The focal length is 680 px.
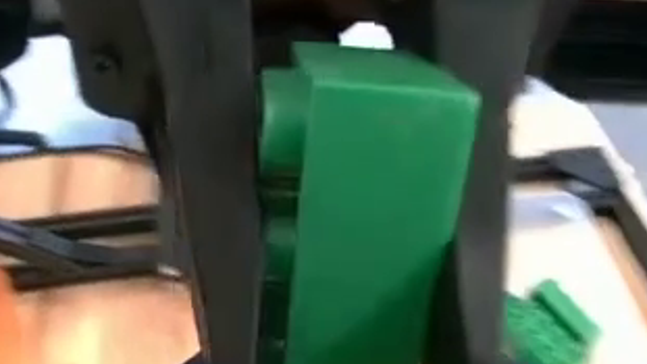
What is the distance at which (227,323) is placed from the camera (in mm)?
90

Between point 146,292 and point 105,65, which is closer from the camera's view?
point 105,65

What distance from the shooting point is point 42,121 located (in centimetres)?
75.1

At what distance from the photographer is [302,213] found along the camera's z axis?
0.086 m

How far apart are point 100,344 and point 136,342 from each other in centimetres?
3.0

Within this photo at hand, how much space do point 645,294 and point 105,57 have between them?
589 mm

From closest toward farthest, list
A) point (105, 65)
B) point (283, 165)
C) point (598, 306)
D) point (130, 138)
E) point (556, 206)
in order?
point (283, 165), point (105, 65), point (598, 306), point (556, 206), point (130, 138)

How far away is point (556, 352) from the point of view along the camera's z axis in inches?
20.36

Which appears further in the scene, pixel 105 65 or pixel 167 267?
pixel 167 267

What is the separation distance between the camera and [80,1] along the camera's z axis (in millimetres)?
108

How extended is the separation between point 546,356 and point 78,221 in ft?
1.407

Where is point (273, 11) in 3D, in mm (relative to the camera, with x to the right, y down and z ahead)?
(-10, -33, 136)

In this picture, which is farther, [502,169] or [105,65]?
[105,65]

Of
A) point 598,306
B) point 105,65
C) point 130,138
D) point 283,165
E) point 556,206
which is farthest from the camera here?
point 130,138

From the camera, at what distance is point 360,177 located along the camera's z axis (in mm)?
86

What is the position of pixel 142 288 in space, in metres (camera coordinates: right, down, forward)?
(-0.164, 0.096, 0.596)

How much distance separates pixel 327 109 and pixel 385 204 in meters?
0.015

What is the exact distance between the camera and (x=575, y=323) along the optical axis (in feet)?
1.768

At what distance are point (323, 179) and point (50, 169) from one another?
0.681m

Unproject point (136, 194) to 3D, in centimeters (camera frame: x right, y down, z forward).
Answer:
(-18.9, 1.3, 67.4)

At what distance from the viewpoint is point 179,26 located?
95mm

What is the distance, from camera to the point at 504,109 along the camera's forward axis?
101 mm
